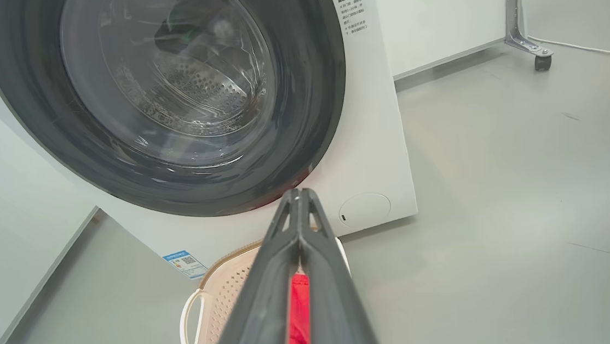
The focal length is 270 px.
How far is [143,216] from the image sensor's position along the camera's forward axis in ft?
1.820

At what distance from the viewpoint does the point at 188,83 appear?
457 mm

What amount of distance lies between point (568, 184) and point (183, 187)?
0.763 m

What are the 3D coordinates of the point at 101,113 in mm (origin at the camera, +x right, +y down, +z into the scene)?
(-335, -96, 450)

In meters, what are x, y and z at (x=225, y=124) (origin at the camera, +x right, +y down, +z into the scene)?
(-0.140, -0.083, 0.484)

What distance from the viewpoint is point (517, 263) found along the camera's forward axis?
449 millimetres

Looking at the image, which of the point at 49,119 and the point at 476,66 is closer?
the point at 49,119

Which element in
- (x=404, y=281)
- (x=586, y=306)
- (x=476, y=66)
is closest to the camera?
(x=586, y=306)

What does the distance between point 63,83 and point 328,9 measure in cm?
40.2

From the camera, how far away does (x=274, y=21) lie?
37.2 centimetres

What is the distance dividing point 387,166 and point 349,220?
5.90 inches

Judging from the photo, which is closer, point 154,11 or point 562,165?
point 154,11

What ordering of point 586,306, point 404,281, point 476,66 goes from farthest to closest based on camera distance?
point 476,66 > point 404,281 > point 586,306

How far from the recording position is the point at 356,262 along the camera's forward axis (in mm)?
591

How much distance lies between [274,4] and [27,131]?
429 mm

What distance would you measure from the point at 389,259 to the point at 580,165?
1.496 ft

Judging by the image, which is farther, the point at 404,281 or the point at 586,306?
the point at 404,281

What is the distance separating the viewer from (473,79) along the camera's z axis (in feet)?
3.297

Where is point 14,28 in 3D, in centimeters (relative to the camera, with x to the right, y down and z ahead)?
(-37.4, -18.5, 34.3)

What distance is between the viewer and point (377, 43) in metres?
0.409

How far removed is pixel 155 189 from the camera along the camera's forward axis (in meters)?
0.493

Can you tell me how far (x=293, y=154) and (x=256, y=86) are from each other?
0.407 feet

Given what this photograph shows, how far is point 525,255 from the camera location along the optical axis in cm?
45.4
